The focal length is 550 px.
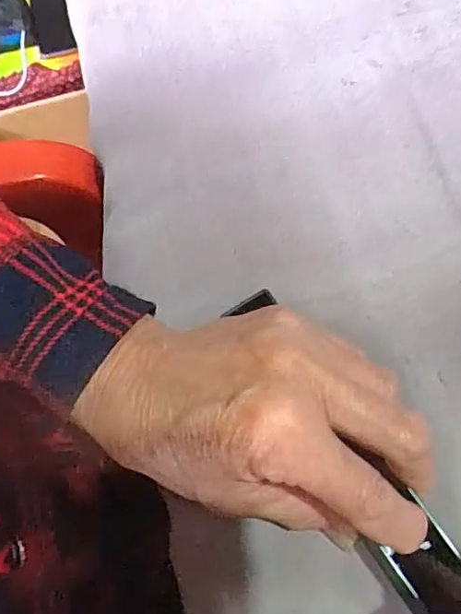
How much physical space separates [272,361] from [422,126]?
0.628 feet

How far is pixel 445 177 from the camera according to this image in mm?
292

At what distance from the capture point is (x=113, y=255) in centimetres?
28.8

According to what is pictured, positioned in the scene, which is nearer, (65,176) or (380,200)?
(380,200)

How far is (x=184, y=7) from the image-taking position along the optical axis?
0.34m

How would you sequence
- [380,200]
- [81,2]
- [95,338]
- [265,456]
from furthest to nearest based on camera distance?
1. [81,2]
2. [380,200]
3. [95,338]
4. [265,456]

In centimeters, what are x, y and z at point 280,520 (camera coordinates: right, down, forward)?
(1.9, 8.2, 20.7)

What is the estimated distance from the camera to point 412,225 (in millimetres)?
279

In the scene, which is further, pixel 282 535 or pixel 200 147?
pixel 200 147

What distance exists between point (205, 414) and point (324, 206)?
15.1 cm

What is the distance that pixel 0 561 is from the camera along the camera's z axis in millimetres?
187

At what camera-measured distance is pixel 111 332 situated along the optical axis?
0.691 feet

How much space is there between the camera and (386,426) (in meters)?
0.18

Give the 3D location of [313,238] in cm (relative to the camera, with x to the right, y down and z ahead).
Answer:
(4.2, -3.5, 28.2)

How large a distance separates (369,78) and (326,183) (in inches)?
2.93

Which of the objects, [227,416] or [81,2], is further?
[81,2]

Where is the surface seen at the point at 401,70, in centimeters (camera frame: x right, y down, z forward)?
(9.8, -13.4, 32.1)

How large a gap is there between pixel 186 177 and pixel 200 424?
0.16 m

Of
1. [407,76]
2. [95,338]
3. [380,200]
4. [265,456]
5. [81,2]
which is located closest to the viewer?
[265,456]

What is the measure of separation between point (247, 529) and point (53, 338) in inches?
4.24

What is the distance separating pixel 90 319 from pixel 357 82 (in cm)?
21.0

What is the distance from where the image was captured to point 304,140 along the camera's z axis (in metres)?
0.30

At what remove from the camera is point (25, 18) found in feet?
3.13
